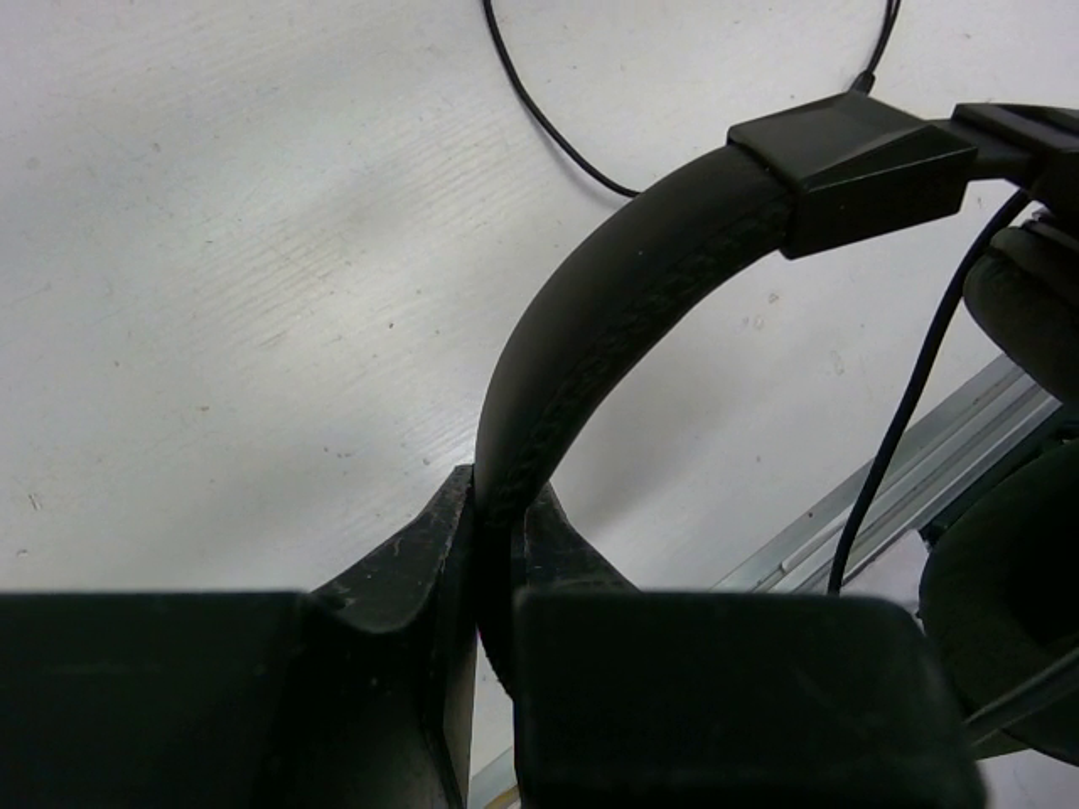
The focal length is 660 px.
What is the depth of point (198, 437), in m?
0.257
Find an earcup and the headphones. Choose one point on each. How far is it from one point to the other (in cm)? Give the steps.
Earcup: pixel (1020, 294), depth ≈ 10.9 cm
Headphones: pixel (833, 172), depth ≈ 8.3 cm
Offset in the image plane ≈ 4.5 cm
Depth offset = 10.9 − 8.3 = 2.6 cm
Total distance = √(offset in the image plane² + depth offset²) = √(4.5² + 2.6²) = 5.2 cm
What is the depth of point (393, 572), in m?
0.087
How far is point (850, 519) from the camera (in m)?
0.333
